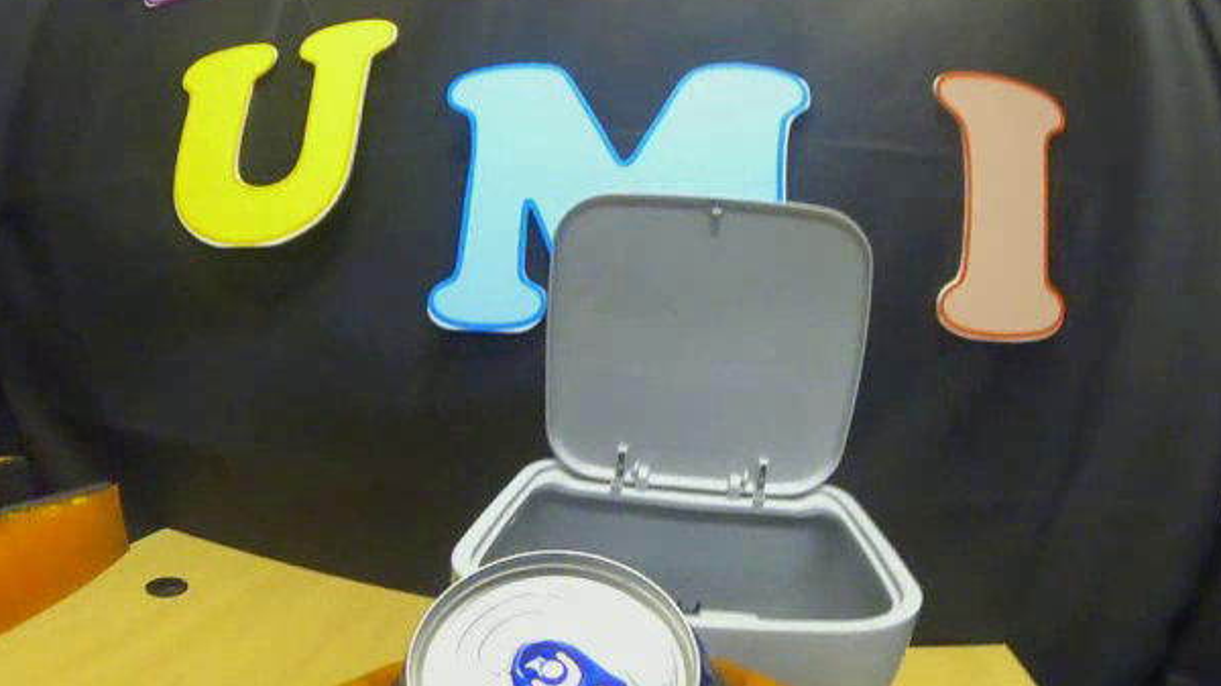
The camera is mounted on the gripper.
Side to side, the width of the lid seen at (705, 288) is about 19.2 centimeters.
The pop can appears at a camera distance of 12.3 centimeters.
